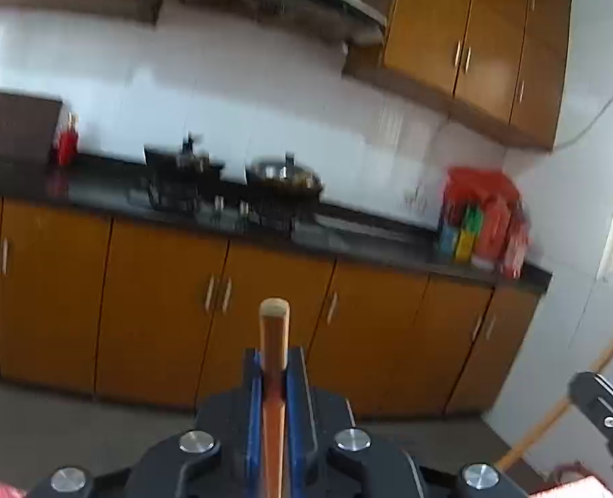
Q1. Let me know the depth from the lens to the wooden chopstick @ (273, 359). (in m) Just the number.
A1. 0.106

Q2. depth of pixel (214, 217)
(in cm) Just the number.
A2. 135.6

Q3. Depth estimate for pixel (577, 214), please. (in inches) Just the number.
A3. 67.1

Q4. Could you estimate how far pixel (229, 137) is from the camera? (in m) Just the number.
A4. 1.742

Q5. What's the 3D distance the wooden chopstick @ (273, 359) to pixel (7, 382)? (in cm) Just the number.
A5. 161.6

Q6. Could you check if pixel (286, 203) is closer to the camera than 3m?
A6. Yep

